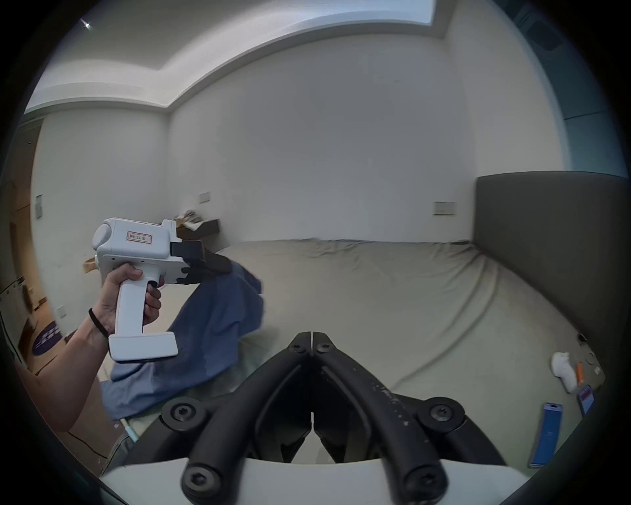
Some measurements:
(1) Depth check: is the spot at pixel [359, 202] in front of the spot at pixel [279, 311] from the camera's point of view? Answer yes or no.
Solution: no
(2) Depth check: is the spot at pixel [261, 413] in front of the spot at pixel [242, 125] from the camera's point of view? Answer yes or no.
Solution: yes
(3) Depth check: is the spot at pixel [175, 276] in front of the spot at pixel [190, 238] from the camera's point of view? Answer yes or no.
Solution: yes
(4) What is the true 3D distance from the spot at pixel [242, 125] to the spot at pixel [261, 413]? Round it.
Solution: about 6 ft
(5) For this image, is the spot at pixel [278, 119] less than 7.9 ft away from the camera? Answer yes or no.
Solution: yes
